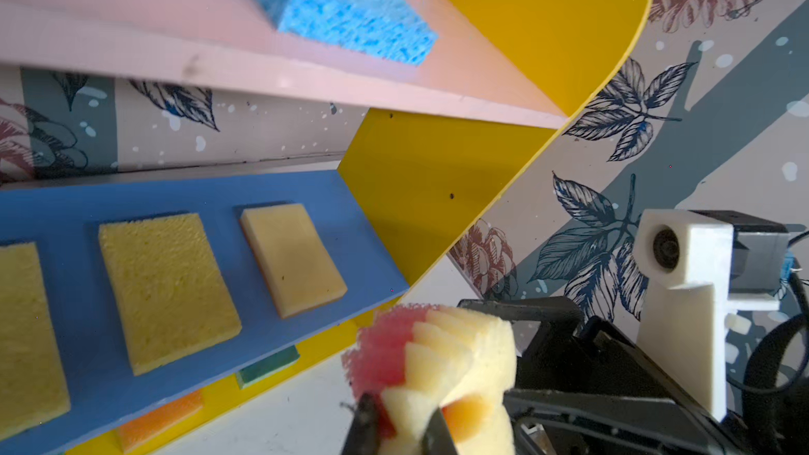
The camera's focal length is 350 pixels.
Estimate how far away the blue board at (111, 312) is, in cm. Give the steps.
Actual size ≈ 20.3 cm
Opposite edges: (54, 187), (155, 408)
Size in pixels = √((155 - 54)² + (408 - 187)²) = 243 px
Depth = focal length × actual size / size in pixels = 350 × 20.3 / 243 = 29.2 cm
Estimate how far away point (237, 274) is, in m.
0.340
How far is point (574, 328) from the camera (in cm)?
22.0
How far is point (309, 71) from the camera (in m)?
0.113
